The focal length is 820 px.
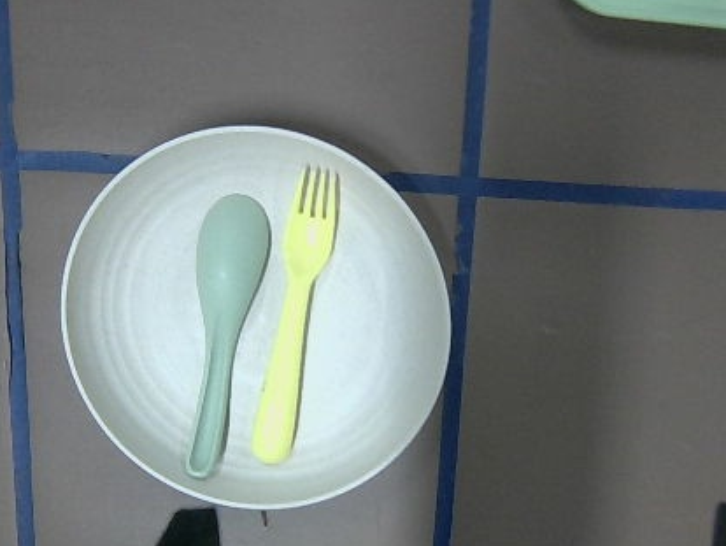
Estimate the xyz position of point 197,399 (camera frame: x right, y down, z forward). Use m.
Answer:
(-0.091, 0.069, 0.451)

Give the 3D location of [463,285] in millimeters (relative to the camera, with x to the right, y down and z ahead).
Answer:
(54, 7, 435)

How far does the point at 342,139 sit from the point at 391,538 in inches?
8.81

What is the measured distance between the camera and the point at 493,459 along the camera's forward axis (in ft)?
1.47

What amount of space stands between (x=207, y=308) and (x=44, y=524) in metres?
0.17

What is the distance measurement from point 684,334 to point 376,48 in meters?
0.22

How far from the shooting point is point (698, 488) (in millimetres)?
444

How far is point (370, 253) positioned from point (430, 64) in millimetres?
100

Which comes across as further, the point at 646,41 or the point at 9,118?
the point at 9,118

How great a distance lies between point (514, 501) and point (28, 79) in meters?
0.34

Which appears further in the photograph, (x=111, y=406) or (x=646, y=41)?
(x=111, y=406)

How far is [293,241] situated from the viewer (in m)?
0.42

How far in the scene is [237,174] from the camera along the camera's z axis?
424mm

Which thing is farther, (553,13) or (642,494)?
(642,494)

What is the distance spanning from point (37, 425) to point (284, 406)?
14.3 centimetres

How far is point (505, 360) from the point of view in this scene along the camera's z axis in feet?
1.44

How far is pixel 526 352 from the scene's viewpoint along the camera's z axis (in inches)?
17.24

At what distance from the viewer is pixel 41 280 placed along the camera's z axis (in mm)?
449

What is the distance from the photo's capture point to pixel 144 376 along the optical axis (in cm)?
44.6

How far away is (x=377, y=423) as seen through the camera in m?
0.45

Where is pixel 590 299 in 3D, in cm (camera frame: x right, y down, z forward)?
(12.1, 1.4, 43.1)
